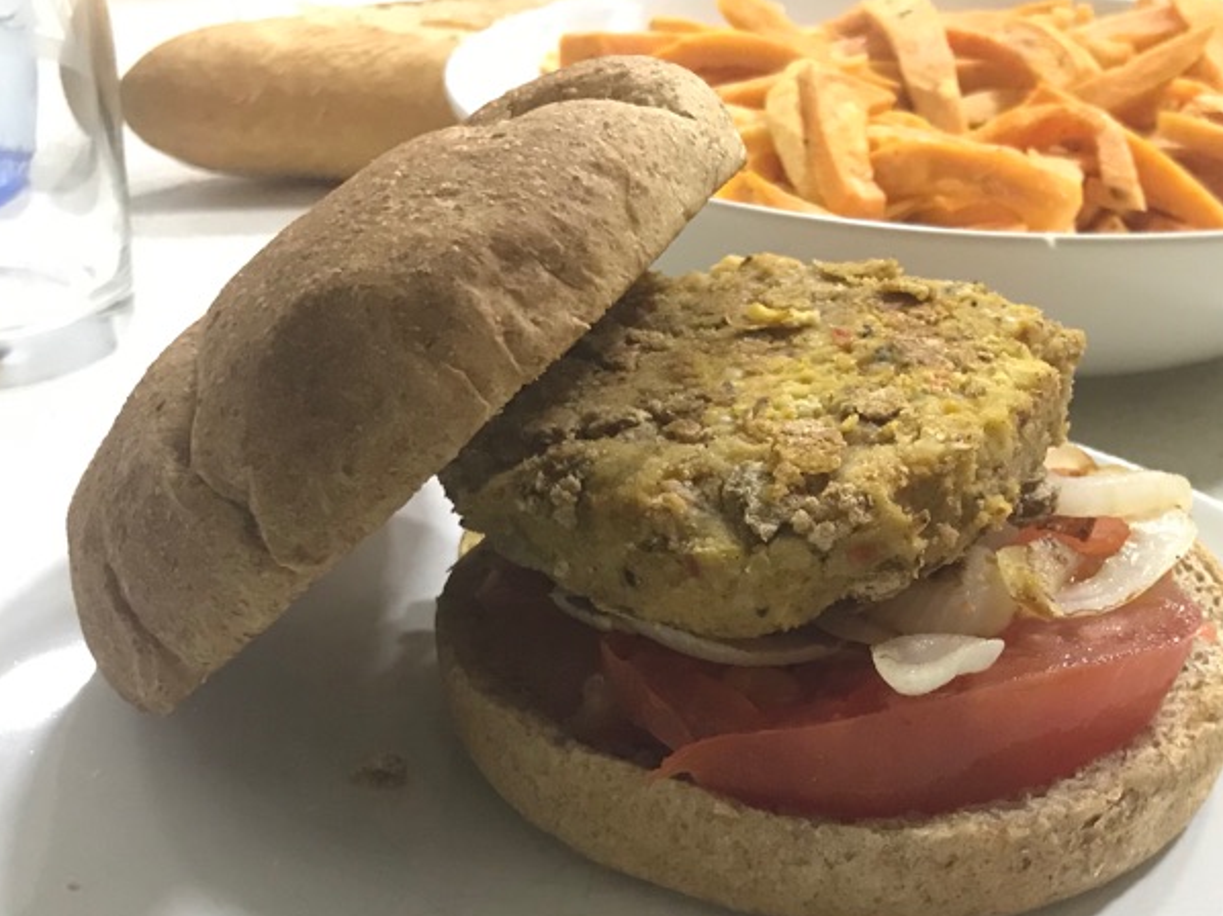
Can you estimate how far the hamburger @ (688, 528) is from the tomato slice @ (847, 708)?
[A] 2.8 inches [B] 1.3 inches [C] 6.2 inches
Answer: B
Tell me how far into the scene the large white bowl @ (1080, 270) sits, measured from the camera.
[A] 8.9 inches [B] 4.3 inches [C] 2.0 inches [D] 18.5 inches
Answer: D
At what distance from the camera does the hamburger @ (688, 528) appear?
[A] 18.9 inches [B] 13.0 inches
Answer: B
